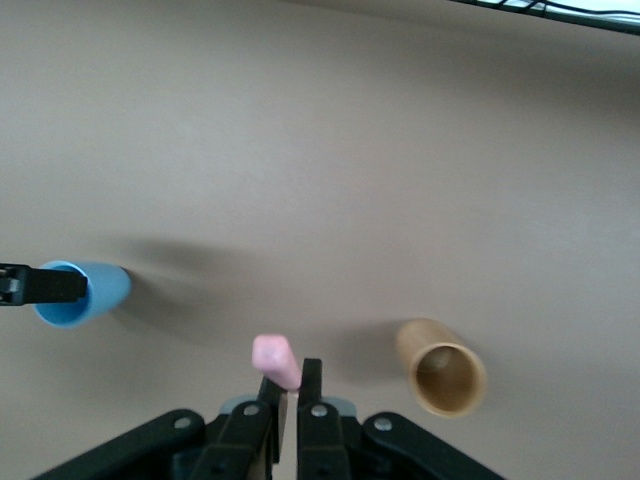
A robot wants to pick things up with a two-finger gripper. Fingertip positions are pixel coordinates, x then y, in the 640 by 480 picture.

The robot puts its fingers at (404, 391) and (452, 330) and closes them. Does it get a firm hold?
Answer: Yes

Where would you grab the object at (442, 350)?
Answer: [[397, 366], [452, 329]]

